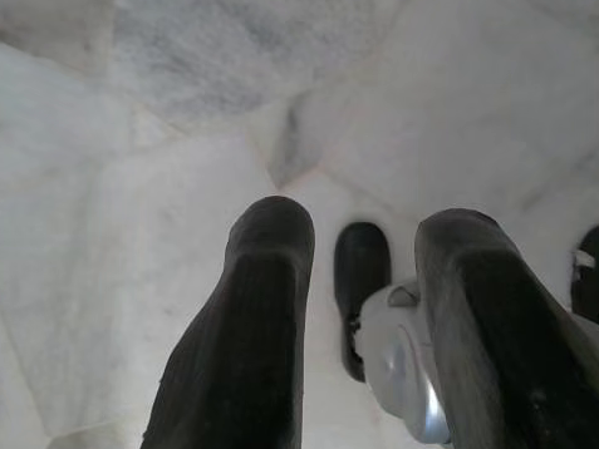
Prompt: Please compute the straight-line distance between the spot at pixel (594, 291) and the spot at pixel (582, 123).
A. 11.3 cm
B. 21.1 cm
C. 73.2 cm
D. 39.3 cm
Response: B. 21.1 cm

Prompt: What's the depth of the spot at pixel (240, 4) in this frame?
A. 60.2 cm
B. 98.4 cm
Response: A. 60.2 cm

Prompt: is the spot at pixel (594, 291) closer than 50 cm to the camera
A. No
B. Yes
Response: A. No

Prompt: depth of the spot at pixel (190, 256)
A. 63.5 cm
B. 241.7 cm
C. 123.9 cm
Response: A. 63.5 cm

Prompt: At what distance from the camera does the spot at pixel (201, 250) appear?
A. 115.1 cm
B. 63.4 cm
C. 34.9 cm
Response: B. 63.4 cm

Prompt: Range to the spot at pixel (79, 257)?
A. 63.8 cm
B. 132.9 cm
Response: A. 63.8 cm

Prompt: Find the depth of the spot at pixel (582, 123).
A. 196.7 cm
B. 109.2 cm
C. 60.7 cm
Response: C. 60.7 cm

